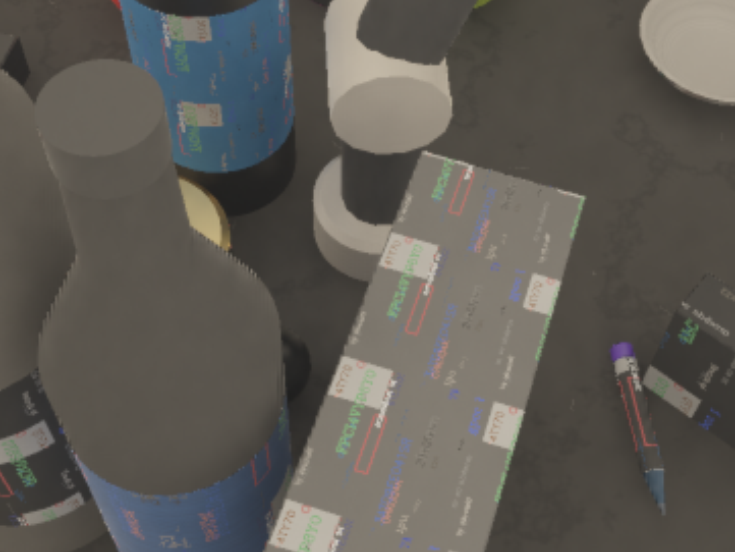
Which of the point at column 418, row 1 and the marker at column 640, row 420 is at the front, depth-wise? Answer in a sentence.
Looking at the point at column 418, row 1 and the marker at column 640, row 420, what sits nearer the lens is the point at column 418, row 1.
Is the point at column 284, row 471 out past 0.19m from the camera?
Yes
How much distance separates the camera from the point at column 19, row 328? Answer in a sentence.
Looking through the camera, the point at column 19, row 328 is about 0.386m away.
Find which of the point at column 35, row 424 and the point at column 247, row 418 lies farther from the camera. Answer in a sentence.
For the point at column 35, row 424 versus the point at column 247, row 418, the deeper object is the point at column 35, row 424.
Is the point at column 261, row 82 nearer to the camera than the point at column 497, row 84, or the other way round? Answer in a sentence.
Between the point at column 497, row 84 and the point at column 261, row 82, the lens is nearest to the point at column 261, row 82.
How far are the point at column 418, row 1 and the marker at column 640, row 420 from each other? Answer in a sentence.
The marker at column 640, row 420 lies at a distance from the point at column 418, row 1 of about 0.232m.
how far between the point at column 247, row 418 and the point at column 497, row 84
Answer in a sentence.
A straight line from the point at column 247, row 418 to the point at column 497, row 84 would be 0.367m long.
